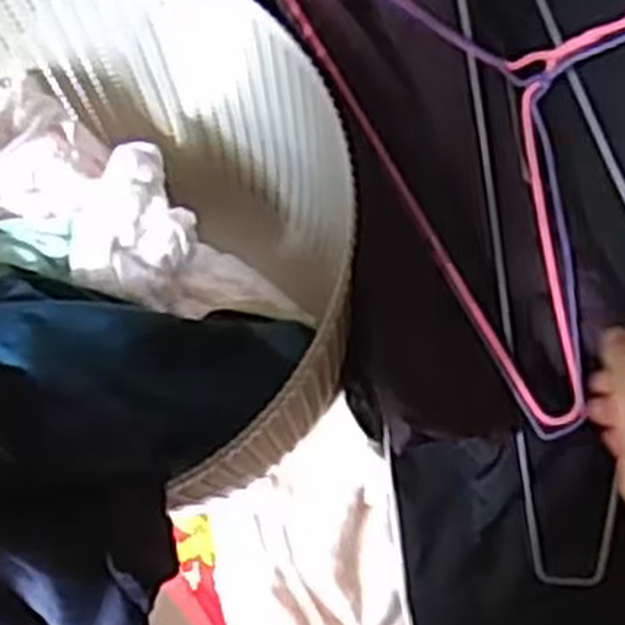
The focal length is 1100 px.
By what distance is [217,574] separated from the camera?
0.92 metres

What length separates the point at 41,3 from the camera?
0.78 m

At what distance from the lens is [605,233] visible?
0.70m

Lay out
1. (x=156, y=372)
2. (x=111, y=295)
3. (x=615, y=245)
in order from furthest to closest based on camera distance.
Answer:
(x=111, y=295) → (x=156, y=372) → (x=615, y=245)

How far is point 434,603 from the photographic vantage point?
0.82 metres

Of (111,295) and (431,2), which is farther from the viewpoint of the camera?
(111,295)

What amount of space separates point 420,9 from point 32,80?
302 mm

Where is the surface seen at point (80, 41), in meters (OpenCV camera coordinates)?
(-0.171, -0.199, 0.832)

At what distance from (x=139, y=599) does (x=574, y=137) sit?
1.283 feet

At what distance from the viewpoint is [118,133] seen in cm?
93.2

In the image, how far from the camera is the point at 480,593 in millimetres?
825

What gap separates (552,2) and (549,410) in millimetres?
256

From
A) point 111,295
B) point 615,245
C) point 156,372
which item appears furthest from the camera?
point 111,295

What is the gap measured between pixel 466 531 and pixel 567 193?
25.7 centimetres

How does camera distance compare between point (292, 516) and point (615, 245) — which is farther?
point (292, 516)

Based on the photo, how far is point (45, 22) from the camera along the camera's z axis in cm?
80.9

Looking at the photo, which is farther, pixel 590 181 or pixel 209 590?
pixel 209 590

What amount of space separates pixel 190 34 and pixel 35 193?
0.17m

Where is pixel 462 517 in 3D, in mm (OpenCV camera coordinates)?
(109, 150, 789)

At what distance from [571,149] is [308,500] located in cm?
37.8

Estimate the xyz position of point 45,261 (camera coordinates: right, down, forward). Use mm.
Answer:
(-205, -38, 850)

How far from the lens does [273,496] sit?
924mm

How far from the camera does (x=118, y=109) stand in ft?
3.02
